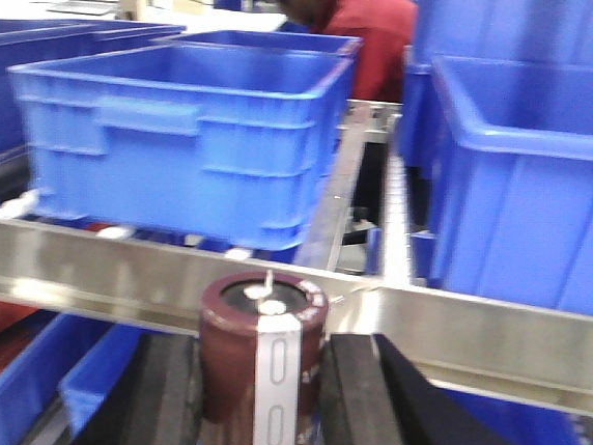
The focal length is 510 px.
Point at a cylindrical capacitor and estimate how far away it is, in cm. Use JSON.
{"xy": [262, 318], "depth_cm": 10.2}
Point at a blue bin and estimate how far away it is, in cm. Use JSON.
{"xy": [206, 140], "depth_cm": 50.8}
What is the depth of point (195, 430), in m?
0.09
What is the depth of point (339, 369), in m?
0.10
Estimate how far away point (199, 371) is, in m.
0.11
